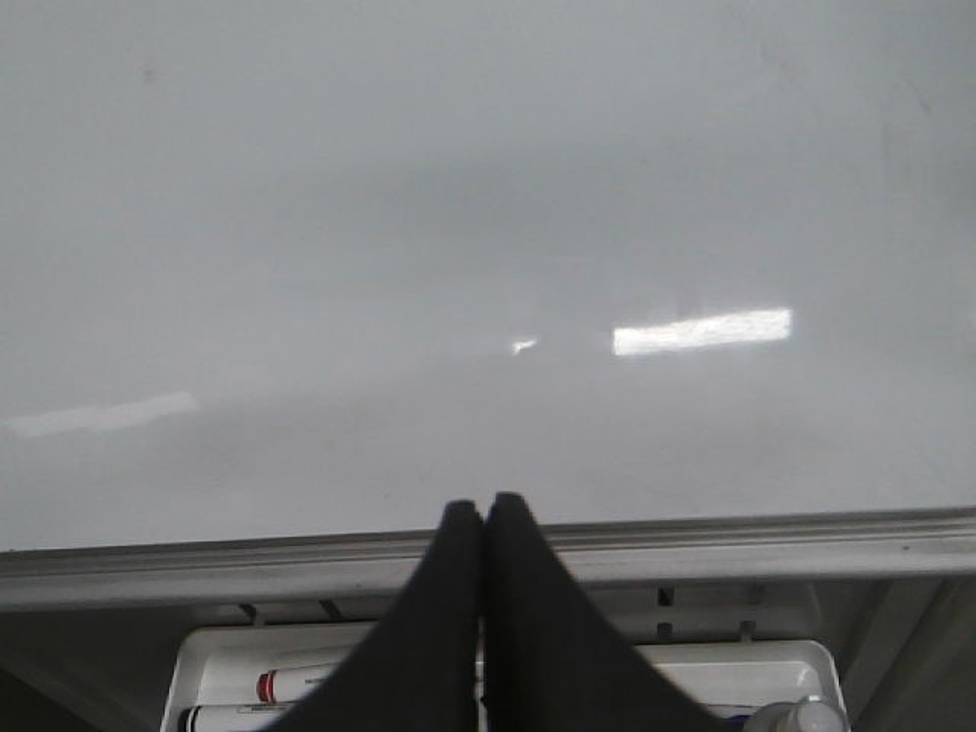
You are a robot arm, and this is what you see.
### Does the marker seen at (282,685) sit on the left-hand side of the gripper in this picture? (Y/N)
Y

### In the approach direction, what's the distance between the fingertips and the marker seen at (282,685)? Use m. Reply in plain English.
Roughly 0.181 m ahead of the tips.

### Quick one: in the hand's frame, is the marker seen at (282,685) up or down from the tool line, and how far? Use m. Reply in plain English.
Roughly 0.204 m down.

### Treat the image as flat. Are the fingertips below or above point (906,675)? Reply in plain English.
In the image, the fingertips are above point (906,675).

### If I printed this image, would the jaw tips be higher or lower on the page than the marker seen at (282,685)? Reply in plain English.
The jaw tips are higher in the image.

